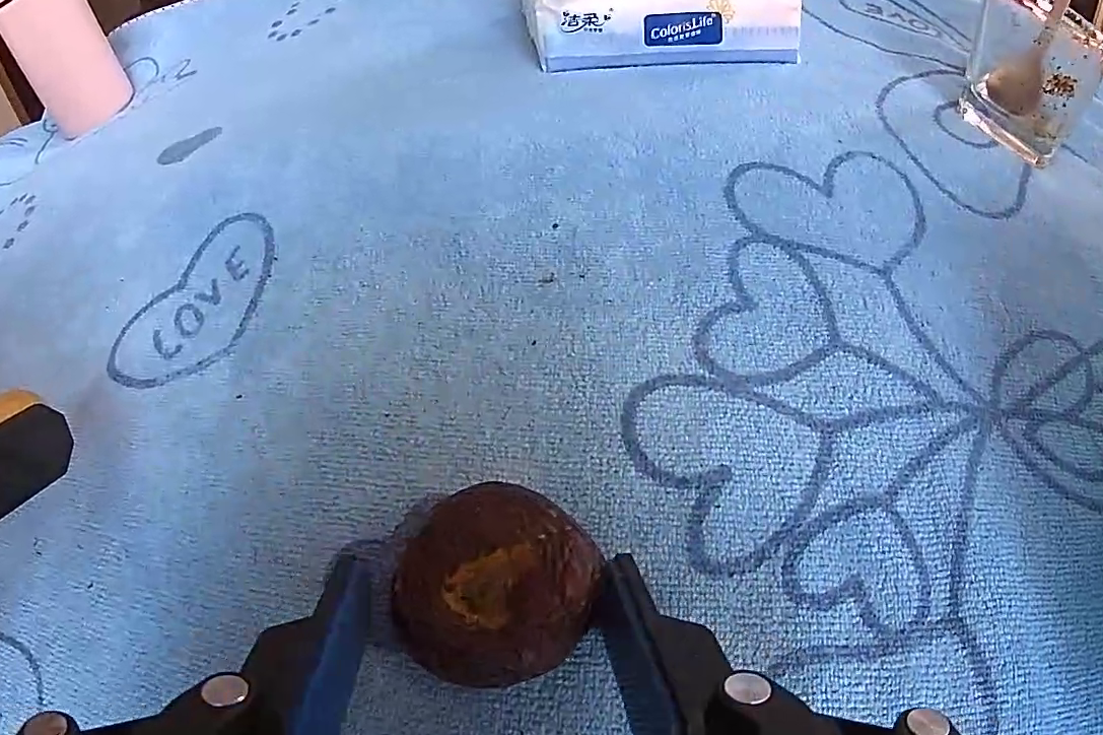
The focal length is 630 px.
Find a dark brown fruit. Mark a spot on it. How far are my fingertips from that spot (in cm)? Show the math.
Where the fingertips would meet: pixel (484, 587), depth ≈ 12.9 cm
Dark brown fruit: pixel (495, 586), depth ≈ 10.8 cm
Ahead = object depth - fingertip depth = 10.8 - 12.9 = -2.1 cm
Right of the fingertips ≈ 0.2 cm
Down from the fingertips ≈ -0.6 cm
Straight-line distance = sqrt(ahead^2 + right^2 + down^2) = sqrt((-2.1)^2 + 0.2^2 + (-0.6)^2) = 2.2 cm
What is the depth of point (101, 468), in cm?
16.5
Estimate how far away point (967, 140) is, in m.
0.185
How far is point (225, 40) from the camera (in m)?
0.364
